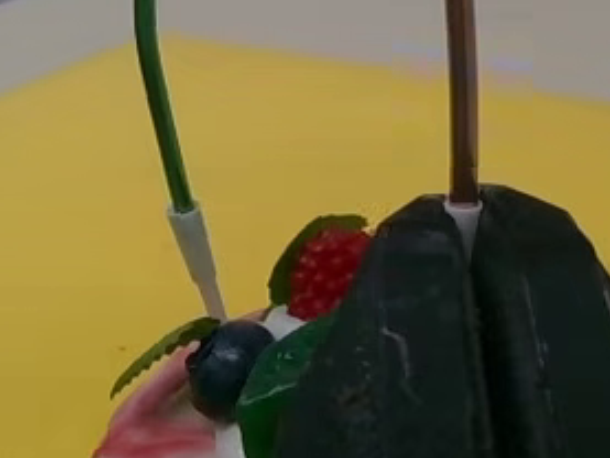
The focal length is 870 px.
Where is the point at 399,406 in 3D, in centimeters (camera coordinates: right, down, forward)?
(0.7, 1.3, 6.3)

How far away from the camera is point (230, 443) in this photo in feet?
0.423

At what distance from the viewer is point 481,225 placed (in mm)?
87

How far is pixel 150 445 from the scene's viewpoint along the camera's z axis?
0.137 meters

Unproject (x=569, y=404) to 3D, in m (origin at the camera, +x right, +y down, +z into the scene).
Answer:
(0.019, 0.013, 0.063)

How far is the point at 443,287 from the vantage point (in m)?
0.073

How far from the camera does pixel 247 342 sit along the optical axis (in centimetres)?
13.1

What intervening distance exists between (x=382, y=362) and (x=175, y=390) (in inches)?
3.20

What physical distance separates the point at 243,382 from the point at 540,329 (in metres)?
0.065

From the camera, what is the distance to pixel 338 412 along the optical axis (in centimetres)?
6.5

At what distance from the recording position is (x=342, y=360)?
69 millimetres

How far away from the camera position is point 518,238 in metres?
0.081

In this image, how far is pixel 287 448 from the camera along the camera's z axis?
0.065 meters

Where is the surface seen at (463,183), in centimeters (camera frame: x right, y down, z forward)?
(1.7, -0.5, 9.3)
